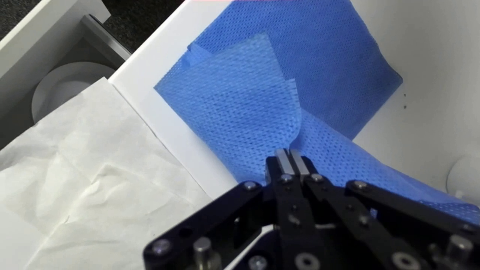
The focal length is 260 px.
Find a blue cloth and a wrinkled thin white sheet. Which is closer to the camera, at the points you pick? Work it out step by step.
Blue cloth: pixel (320, 87), depth: about 32.9 cm
Wrinkled thin white sheet: pixel (97, 186), depth: about 27.1 cm
Compare the depths: 27.1 < 32.9
Answer: wrinkled thin white sheet
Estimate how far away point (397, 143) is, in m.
0.392
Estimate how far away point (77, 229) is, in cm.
27.1
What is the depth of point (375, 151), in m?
0.382
